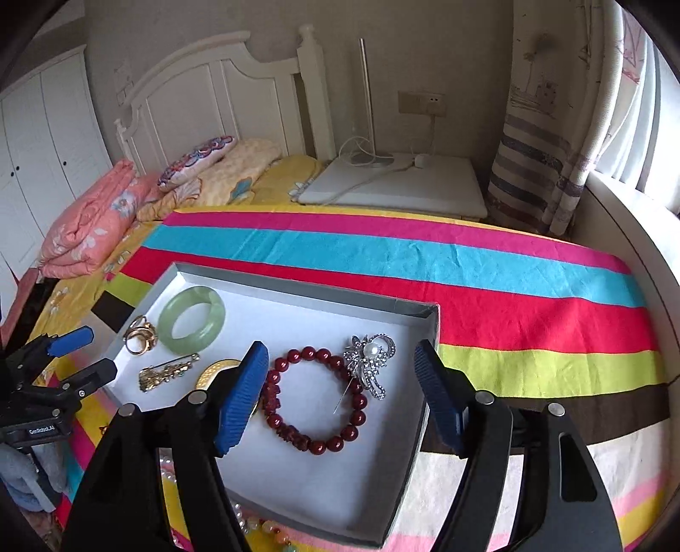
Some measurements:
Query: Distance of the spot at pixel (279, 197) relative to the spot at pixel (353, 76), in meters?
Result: 0.532 m
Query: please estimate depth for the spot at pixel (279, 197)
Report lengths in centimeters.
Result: 76.6 cm
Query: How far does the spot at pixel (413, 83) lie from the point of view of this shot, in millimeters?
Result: 696 mm
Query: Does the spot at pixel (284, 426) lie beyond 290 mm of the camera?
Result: no
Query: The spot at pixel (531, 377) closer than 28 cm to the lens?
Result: yes
